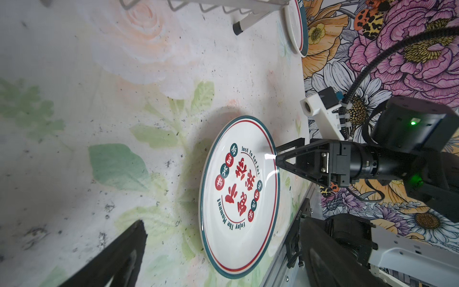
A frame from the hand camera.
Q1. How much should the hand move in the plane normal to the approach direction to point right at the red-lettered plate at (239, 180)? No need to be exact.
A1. right: 0.02 metres, down: 0.07 metres

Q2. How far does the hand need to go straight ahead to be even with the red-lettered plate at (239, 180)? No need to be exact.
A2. 0.13 metres

